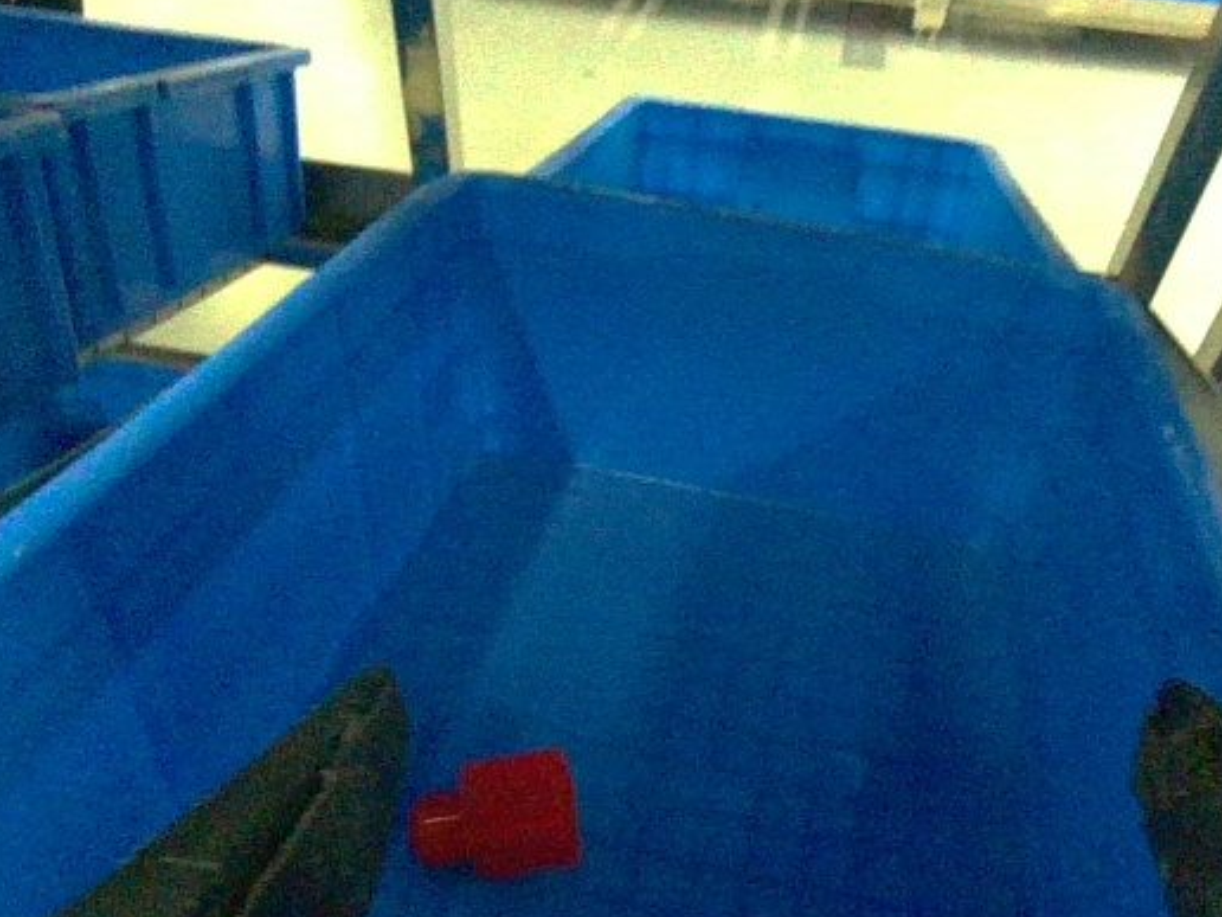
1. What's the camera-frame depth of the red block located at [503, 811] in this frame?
34.2 centimeters
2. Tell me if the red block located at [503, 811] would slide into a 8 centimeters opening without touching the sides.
yes
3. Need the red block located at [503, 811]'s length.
6.2 centimeters
